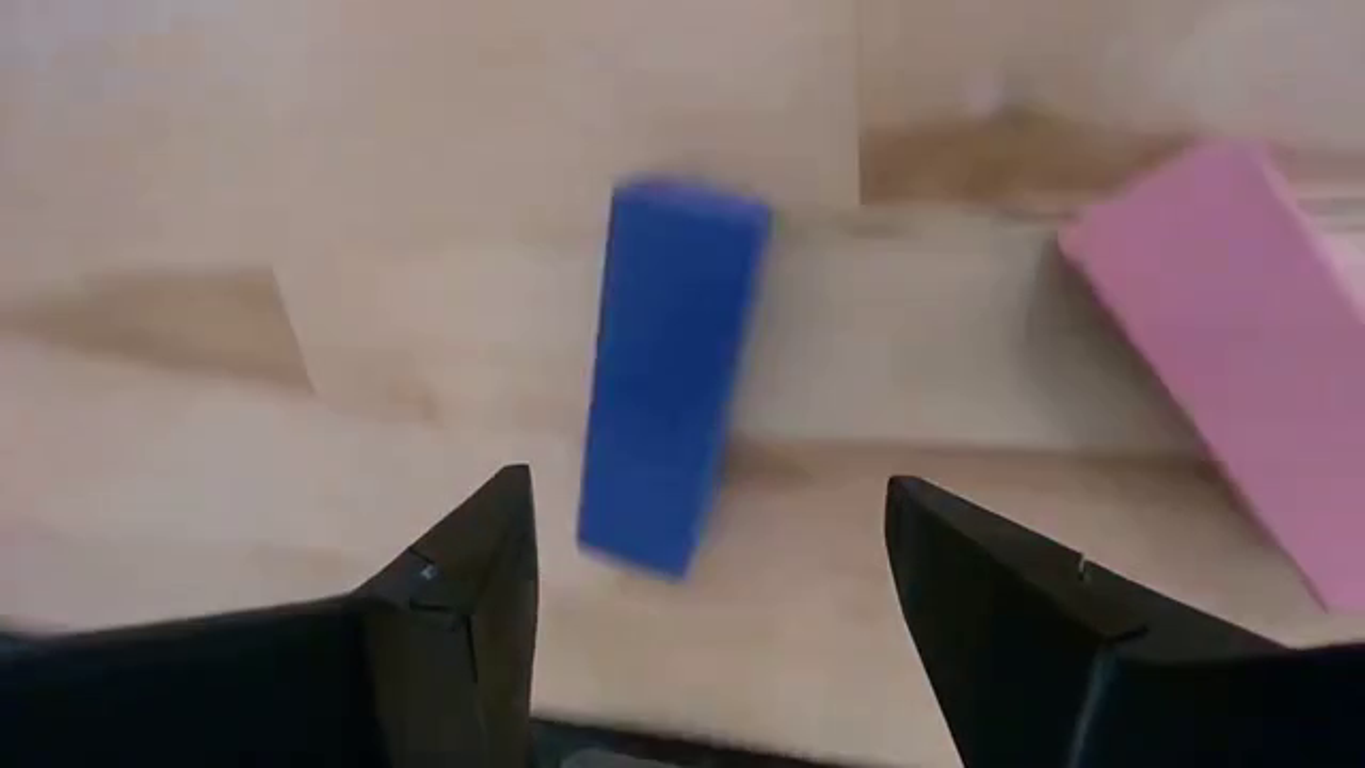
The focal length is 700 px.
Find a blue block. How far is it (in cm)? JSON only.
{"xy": [689, 231], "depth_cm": 10.9}
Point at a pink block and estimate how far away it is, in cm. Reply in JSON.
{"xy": [1197, 252], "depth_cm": 9.1}
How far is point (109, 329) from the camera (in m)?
0.174
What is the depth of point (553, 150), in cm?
12.2
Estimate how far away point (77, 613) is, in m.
0.248
